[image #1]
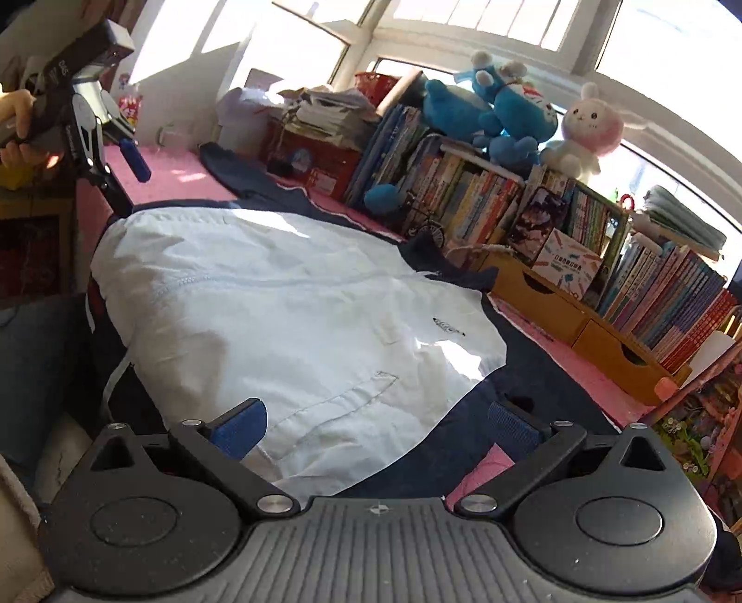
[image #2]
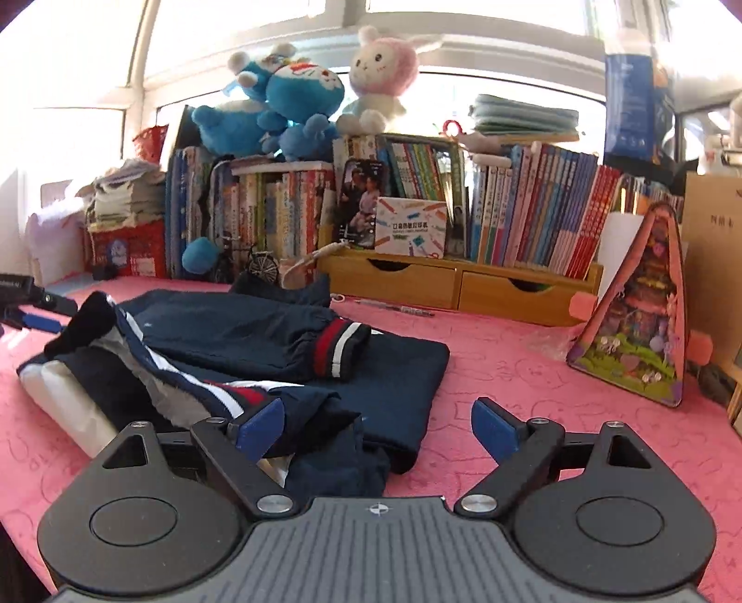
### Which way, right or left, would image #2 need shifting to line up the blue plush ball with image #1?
right

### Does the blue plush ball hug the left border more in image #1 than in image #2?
no

